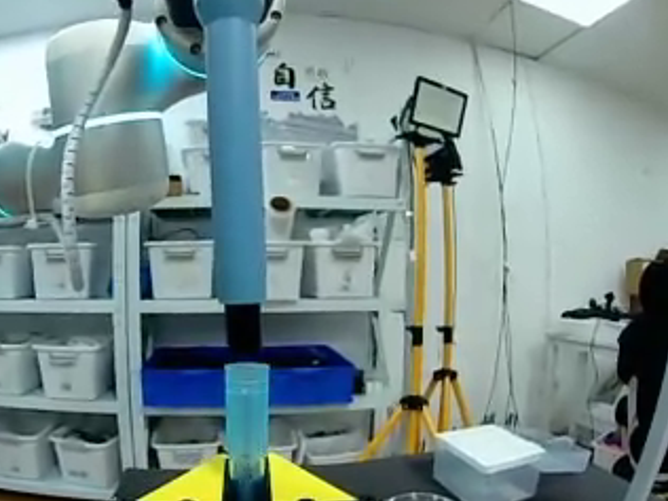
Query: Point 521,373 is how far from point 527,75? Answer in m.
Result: 2.0 m.
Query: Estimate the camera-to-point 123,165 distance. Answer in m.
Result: 0.3 m.
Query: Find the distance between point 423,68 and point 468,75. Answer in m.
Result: 0.3 m.
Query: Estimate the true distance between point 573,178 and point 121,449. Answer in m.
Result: 3.2 m.
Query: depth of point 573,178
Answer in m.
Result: 2.8 m.
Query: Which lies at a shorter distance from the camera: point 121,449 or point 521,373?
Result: Point 121,449.
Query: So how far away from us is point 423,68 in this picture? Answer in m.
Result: 2.6 m.
